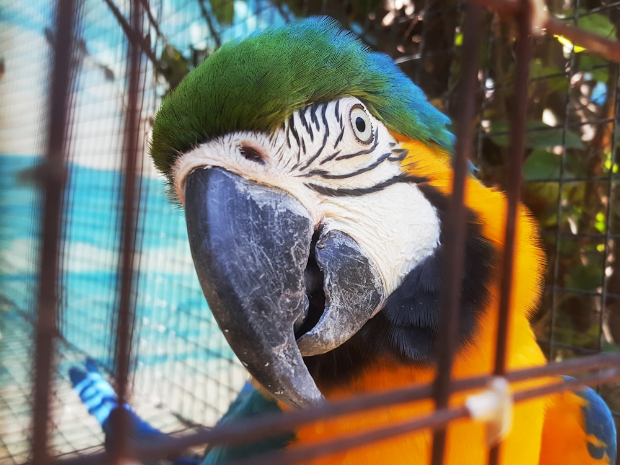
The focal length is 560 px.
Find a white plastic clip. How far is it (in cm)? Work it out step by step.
Position in the image: (493, 409)
Endpoints: (492, 379), (495, 444)
Size in the image = √((495 − 492)² + (444 − 379)²) = 65 px
Actual size ≈ 1.6 cm
Distance from the camera = focal length × actual size ÷ size in the image = 560 × 1.6 ÷ 65 = 13.8 cm
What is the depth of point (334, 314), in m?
0.203
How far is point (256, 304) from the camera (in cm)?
19.1
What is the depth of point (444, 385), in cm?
13.6
